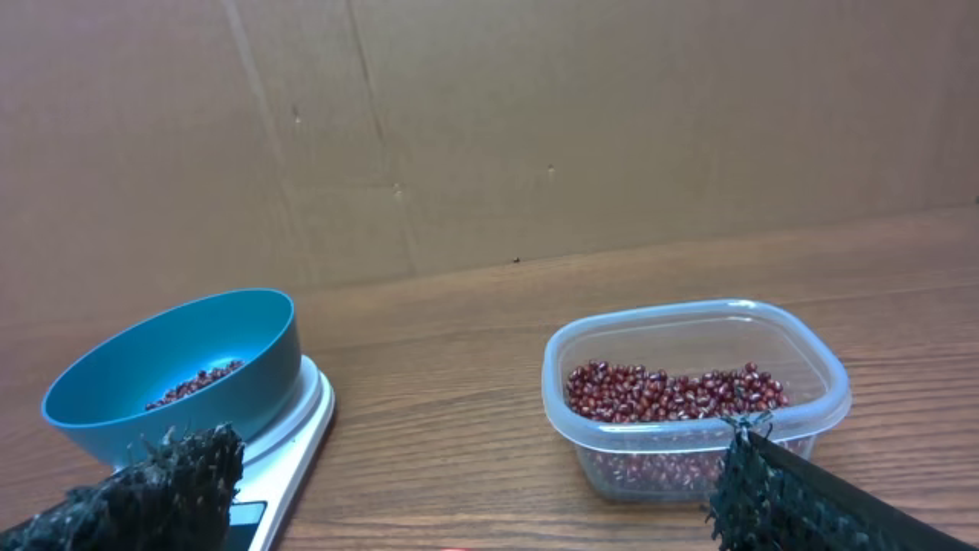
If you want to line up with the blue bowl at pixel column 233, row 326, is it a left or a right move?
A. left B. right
A.
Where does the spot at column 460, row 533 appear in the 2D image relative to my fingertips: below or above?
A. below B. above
A.
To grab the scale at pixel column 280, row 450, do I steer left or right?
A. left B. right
A.
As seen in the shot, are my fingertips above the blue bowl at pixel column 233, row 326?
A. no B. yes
A.
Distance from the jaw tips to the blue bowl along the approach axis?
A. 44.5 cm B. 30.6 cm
B.
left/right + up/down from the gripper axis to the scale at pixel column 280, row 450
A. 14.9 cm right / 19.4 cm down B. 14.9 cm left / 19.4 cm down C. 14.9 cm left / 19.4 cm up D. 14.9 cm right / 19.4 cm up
B.
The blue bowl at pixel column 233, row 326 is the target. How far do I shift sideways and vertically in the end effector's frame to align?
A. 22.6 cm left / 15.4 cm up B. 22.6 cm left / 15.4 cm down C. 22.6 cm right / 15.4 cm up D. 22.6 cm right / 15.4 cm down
B.
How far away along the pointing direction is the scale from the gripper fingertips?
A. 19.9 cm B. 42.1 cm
A.
